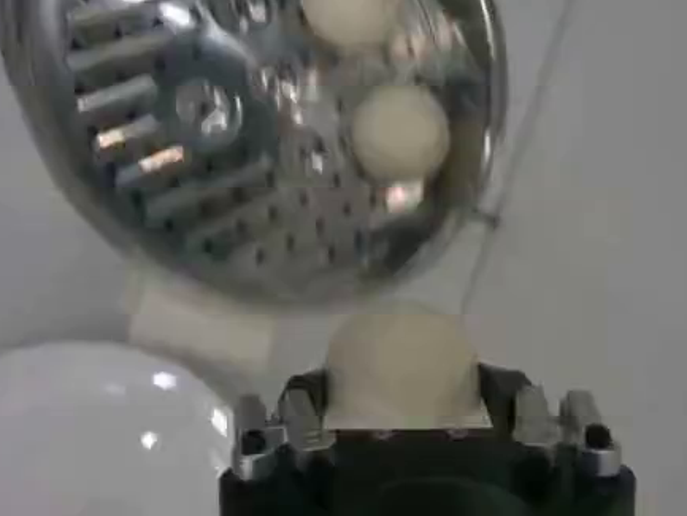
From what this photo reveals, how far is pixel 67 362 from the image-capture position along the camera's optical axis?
1.420 feet

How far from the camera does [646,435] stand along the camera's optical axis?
37.4cm

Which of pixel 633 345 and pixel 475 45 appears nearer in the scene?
pixel 475 45

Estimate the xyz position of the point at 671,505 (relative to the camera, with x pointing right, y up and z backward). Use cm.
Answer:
(22.7, -17.1, -33.8)

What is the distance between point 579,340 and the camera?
46.4cm

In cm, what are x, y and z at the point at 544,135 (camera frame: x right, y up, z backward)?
(25.2, 15.2, -62.7)

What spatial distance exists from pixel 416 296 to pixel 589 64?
349mm

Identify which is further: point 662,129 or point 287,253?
point 662,129

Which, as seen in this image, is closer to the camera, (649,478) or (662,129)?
(649,478)

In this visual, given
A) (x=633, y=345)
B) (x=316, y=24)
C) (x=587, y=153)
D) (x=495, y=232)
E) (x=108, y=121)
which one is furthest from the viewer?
(x=495, y=232)

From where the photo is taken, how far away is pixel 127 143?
0.326 m

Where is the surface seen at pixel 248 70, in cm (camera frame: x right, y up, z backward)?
(-6.4, 12.6, -35.5)

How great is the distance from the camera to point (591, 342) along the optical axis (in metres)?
0.452

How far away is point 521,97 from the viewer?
641 mm

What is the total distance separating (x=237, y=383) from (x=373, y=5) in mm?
349

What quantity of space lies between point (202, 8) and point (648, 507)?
460mm

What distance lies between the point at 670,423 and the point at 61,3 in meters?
0.488

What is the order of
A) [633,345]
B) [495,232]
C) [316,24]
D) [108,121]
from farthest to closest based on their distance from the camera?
[495,232], [633,345], [316,24], [108,121]

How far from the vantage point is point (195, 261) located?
0.348 metres

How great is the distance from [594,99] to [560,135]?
5.4 centimetres

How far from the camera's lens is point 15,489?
1.405 feet

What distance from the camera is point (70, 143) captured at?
1.023ft

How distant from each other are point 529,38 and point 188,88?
48.5cm
